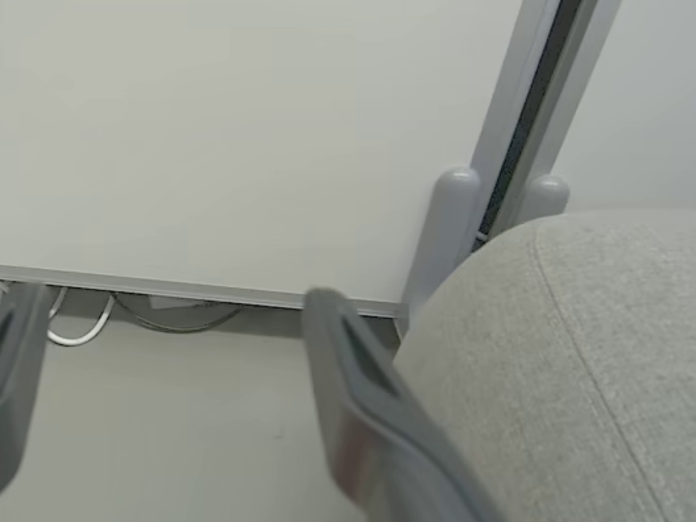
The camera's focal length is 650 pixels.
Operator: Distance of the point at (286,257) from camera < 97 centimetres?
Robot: yep
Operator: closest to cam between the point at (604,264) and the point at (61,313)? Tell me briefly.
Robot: Looks like the point at (604,264).
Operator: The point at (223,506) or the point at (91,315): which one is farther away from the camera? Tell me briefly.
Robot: The point at (91,315) is more distant.
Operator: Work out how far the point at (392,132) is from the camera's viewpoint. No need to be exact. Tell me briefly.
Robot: Maybe 61 centimetres.
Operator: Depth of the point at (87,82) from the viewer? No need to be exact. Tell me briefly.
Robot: It's about 54 centimetres away.
